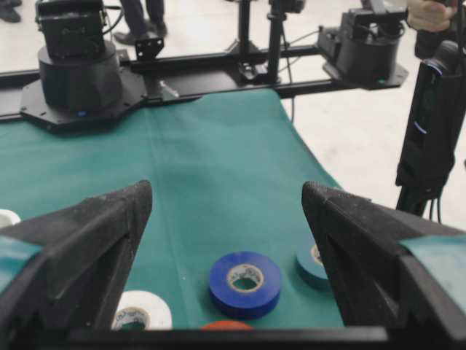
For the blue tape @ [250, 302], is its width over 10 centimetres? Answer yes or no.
No
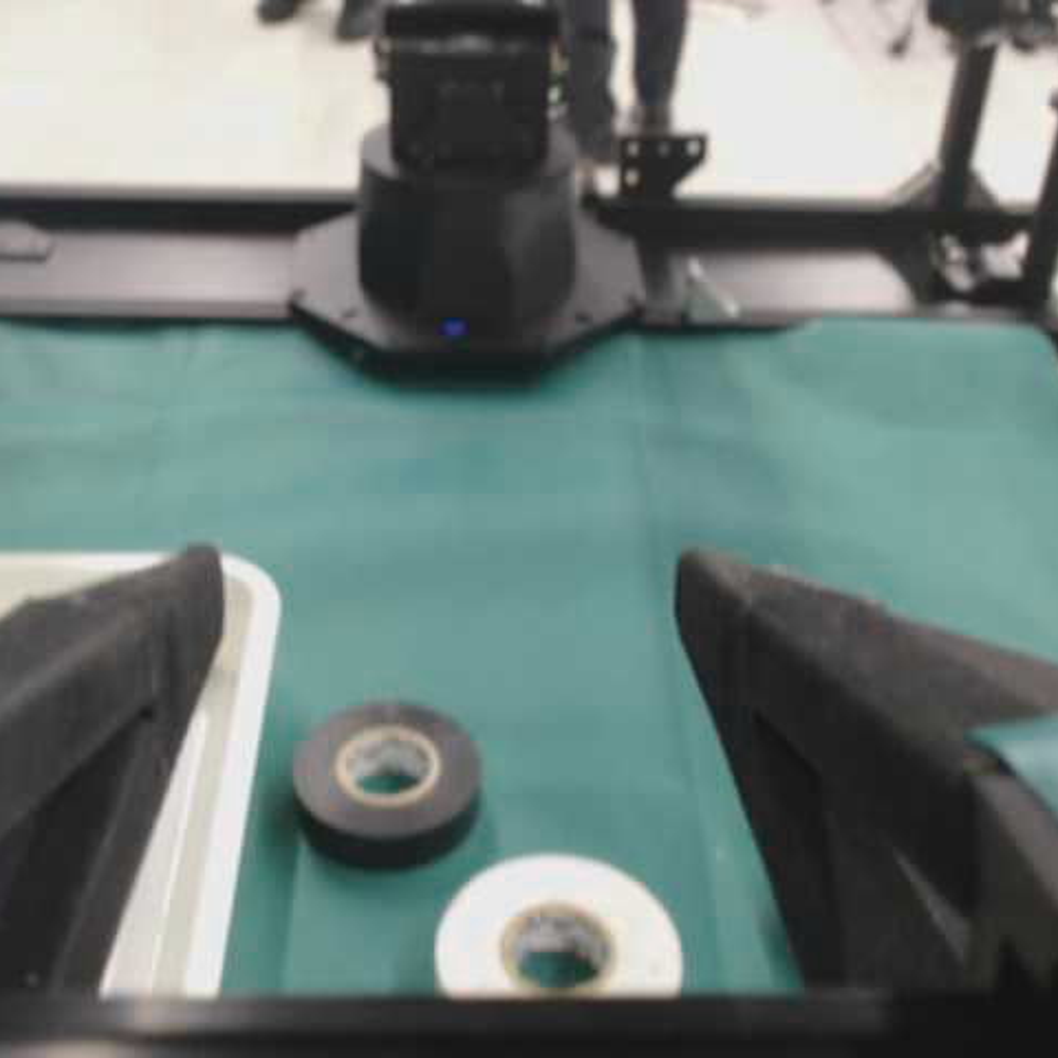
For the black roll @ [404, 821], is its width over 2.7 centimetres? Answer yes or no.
Yes
